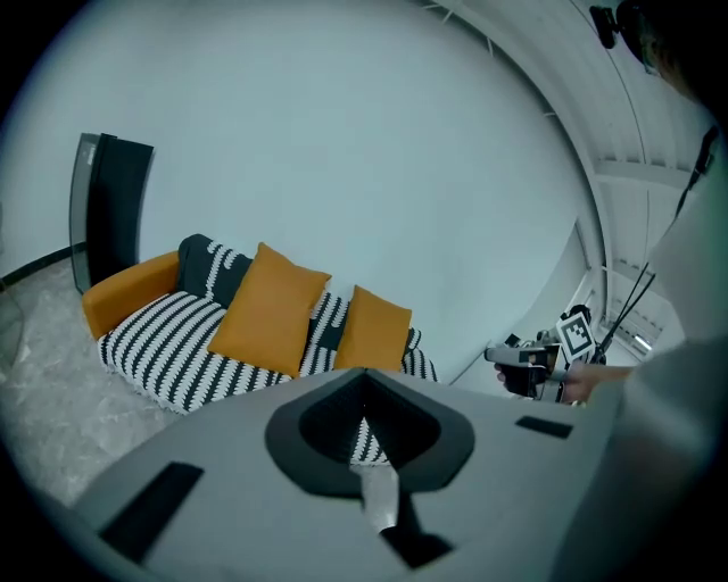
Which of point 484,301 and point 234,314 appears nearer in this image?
point 234,314

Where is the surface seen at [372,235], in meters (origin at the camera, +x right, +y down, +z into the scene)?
(0.029, -0.254, 0.833)

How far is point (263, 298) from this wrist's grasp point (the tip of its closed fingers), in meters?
0.640

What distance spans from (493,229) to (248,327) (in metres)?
1.371

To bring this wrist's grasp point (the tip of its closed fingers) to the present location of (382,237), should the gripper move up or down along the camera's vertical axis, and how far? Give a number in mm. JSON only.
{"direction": "up", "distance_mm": 304}

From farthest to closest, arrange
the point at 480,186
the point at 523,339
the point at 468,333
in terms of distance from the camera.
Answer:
the point at 523,339 > the point at 468,333 > the point at 480,186

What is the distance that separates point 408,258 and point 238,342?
874mm

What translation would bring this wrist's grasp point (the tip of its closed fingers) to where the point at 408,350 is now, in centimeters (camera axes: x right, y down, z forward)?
(25.5, 34.5, 90.6)

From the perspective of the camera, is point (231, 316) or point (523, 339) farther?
point (523, 339)

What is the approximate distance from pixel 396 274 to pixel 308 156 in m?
0.732

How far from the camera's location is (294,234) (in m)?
0.776

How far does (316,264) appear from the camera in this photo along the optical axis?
0.849 metres

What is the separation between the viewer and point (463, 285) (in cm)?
102.6

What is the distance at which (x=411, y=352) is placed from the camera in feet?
3.296

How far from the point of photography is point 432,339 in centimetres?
117.1

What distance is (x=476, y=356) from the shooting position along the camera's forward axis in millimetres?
1368

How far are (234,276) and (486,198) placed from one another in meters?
1.424

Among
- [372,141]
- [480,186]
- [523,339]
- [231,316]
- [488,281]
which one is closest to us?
[231,316]

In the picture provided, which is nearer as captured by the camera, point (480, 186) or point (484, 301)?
point (480, 186)

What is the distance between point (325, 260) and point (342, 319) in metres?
0.320

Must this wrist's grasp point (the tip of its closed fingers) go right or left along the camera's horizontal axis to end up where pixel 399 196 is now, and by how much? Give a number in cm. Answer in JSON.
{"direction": "right", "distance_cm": 15.4}

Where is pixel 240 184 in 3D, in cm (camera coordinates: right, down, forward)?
(-59.8, -48.6, 63.7)

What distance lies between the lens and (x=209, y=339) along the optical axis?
0.543 meters

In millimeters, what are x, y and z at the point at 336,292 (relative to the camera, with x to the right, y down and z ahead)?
(-166, 32, 923)

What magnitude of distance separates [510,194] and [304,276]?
128.8 cm

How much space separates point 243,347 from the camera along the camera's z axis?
542 mm

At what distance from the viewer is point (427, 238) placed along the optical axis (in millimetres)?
873
